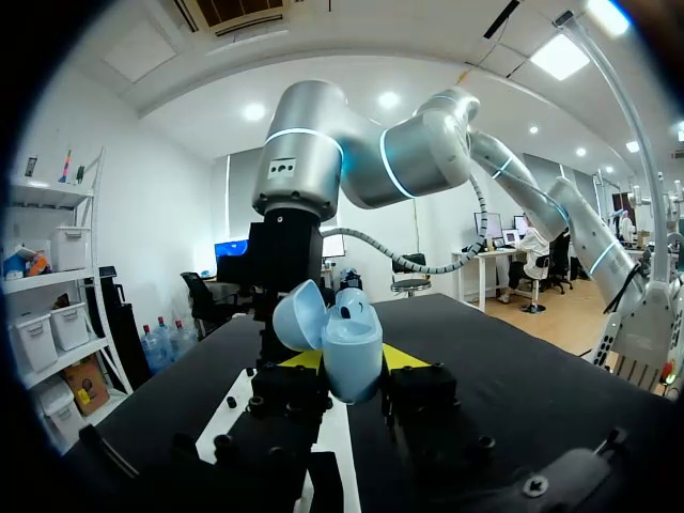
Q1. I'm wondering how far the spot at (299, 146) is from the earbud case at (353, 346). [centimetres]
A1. 20 cm

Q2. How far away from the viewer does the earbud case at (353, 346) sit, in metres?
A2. 0.08 m

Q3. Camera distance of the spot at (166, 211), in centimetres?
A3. 181 cm

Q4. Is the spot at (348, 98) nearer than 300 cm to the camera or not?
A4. yes

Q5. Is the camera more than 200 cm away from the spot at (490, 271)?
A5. yes

